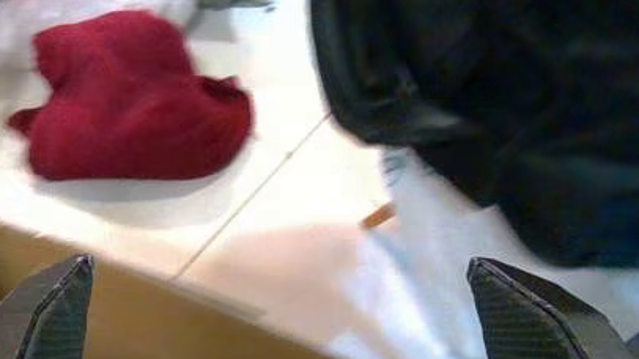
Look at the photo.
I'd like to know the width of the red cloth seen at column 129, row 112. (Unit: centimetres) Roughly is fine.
33 centimeters
